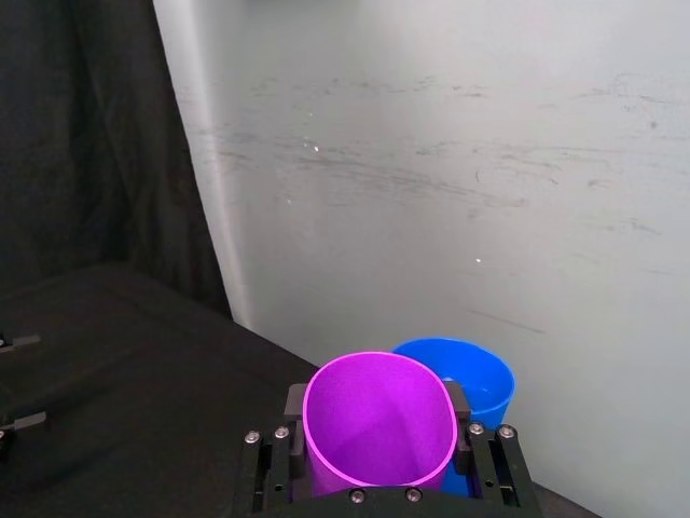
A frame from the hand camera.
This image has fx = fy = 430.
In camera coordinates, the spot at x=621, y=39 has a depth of 44.3 centimetres.
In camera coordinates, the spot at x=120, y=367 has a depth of 50.6 centimetres.
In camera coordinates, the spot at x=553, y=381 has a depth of 63.3 centimetres.
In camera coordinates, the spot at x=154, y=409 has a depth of 44.0 centimetres.
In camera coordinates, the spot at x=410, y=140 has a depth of 64.2 centimetres.
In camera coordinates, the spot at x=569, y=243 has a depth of 54.7 centimetres.
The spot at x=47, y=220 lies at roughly 74.5 centimetres from the camera.
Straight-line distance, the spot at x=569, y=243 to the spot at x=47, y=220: 84.2 centimetres.
